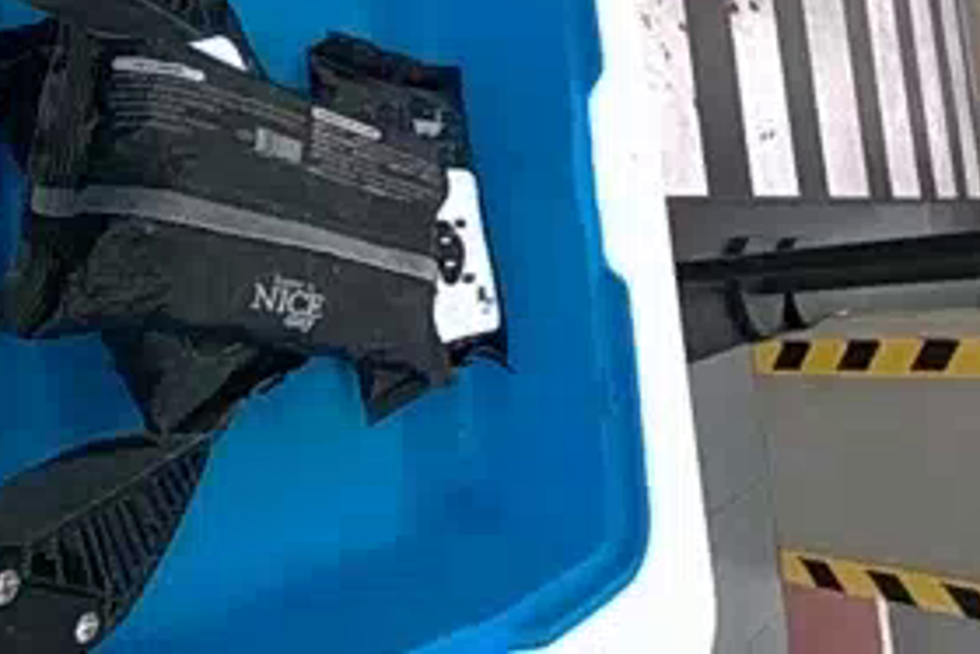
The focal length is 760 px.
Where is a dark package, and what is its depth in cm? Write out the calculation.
Pixel: (232, 208)
Endpoints: (29, 178), (433, 245)
Size in the image = √((433 − 29)² + (245 − 178)²) = 410 px
Real size ≈ 12.2 cm
Distance = focal length × real size ÷ size in the image = 760 × 12.2 ÷ 410 = 22.6 cm
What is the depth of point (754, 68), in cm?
254.0
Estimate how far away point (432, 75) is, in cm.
31.0
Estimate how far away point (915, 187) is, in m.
3.84
